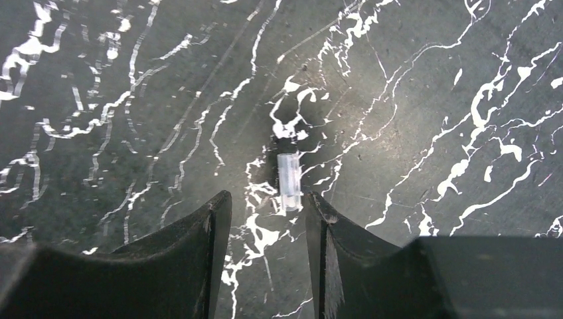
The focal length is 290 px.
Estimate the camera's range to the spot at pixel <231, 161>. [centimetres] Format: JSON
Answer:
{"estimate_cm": 21}
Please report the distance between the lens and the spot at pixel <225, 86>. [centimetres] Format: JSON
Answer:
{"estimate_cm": 20}
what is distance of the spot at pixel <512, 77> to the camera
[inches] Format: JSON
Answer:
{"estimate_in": 7}
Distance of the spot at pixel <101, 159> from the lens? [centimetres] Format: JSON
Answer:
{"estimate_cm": 22}
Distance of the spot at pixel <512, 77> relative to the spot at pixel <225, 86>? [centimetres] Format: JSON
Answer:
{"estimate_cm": 19}
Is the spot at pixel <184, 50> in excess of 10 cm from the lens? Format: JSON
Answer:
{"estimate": true}
